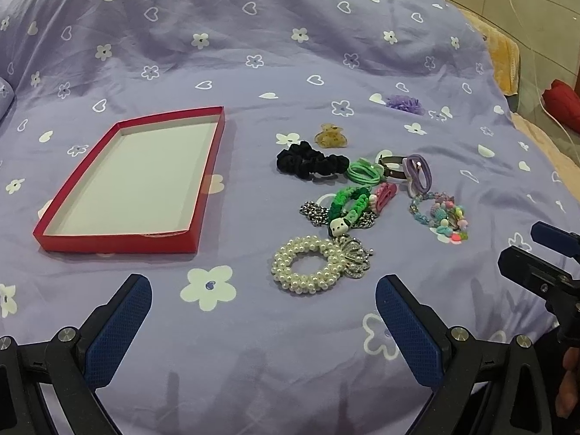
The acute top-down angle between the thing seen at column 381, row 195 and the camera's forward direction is 33°.
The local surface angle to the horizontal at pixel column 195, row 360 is 0°.
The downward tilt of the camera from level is 45°.
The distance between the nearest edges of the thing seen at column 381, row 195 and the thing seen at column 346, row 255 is 50 mm.
